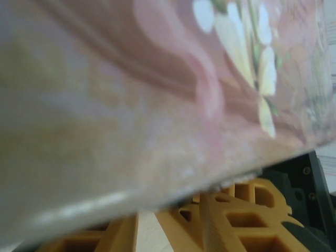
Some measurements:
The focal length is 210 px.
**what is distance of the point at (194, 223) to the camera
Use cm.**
9.6 centimeters

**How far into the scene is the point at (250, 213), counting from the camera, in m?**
0.070 meters

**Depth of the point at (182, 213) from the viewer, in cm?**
10.0 centimeters

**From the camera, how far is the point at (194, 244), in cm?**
9.1 centimeters

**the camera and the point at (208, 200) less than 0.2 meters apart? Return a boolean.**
True

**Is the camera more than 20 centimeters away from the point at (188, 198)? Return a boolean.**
False

